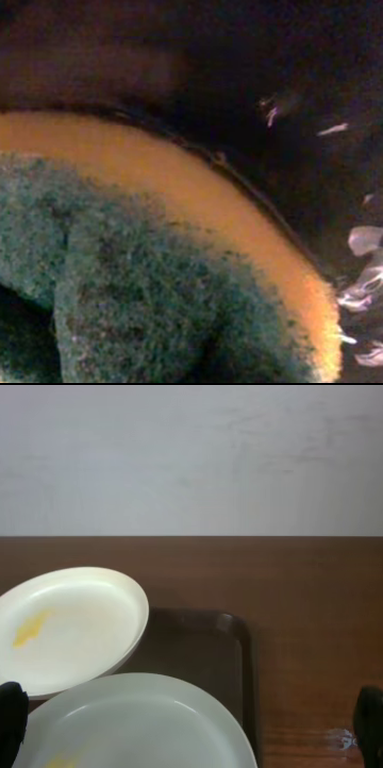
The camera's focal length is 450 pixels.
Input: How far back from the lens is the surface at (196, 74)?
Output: 3.2 in
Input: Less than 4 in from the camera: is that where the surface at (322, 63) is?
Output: Yep
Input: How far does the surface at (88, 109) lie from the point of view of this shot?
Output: 3.2 in
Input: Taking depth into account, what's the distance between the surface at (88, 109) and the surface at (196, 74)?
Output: 0.8 in
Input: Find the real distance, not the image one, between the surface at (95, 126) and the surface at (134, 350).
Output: 1.6 in
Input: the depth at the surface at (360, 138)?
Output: 3.3 in
